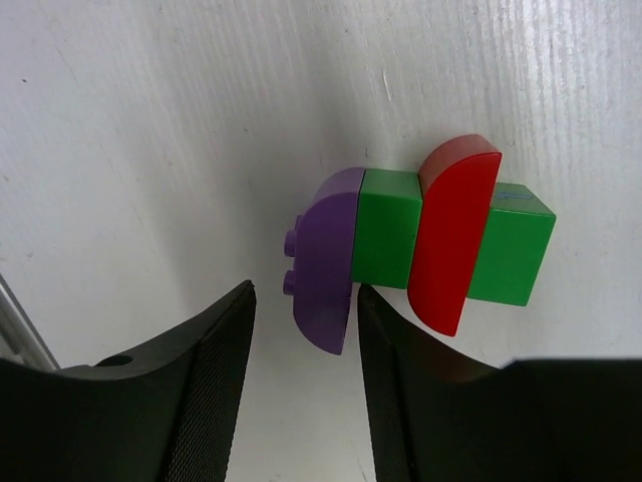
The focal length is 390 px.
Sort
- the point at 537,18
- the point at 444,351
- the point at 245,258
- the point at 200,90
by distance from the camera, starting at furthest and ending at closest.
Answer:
the point at 245,258 → the point at 200,90 → the point at 537,18 → the point at 444,351

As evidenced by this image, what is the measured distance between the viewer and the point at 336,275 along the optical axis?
13.4 cm

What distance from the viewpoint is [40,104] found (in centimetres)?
15.8

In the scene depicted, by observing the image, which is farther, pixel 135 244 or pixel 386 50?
pixel 135 244

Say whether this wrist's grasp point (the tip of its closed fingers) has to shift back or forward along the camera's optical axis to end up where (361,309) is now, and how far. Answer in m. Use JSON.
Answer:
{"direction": "back", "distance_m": 0.022}

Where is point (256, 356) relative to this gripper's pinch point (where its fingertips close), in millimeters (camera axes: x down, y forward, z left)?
(38, 45, 26)

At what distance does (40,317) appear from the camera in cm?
21.0

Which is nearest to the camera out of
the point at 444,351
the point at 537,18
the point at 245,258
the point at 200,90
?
the point at 444,351

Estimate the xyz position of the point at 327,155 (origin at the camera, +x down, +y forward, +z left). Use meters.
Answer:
(-0.034, 0.147, -0.002)

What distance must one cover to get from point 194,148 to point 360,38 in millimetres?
75

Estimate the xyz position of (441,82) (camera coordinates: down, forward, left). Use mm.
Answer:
(-55, 131, -40)

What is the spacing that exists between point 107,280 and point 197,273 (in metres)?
0.05

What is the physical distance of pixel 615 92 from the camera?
0.406 ft

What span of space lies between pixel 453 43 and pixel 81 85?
13.9cm

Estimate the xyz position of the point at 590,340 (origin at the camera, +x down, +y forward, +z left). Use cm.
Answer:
(3.9, 16.1, -11.2)

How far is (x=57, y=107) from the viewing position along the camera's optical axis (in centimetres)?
15.7

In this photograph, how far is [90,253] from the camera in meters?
0.19

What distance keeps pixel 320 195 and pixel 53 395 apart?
100 mm

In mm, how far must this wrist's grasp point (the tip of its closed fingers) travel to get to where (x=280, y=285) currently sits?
28

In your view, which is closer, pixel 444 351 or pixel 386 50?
pixel 444 351

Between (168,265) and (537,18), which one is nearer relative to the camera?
(537,18)

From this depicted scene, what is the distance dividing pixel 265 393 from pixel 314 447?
4.4 centimetres

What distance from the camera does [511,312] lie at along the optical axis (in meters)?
0.16

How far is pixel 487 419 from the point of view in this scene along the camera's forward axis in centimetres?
4.0

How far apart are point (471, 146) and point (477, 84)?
0.03 meters

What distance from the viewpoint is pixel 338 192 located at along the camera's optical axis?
0.12 m

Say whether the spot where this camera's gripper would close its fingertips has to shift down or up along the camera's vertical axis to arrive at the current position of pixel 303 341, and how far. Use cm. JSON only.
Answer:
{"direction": "down", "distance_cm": 2.8}
